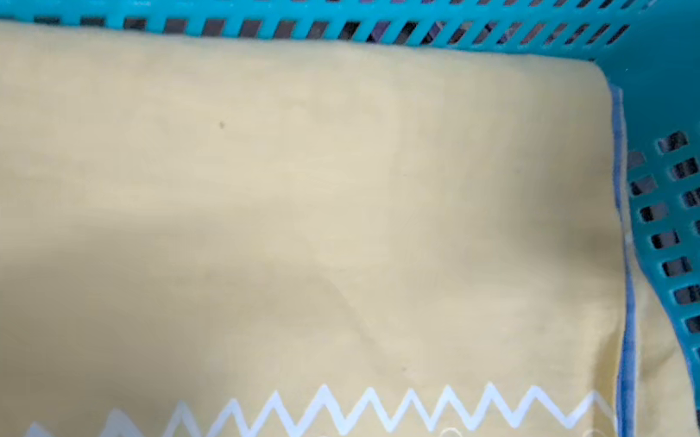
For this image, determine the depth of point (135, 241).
approx. 131mm
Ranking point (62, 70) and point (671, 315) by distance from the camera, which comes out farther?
point (671, 315)
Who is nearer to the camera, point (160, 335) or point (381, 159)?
point (160, 335)
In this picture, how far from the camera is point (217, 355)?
approx. 144mm
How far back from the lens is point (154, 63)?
approx. 136mm
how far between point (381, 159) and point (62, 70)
approx. 92mm
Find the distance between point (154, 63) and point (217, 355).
approx. 70mm
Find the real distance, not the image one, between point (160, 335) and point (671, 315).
approx. 215mm
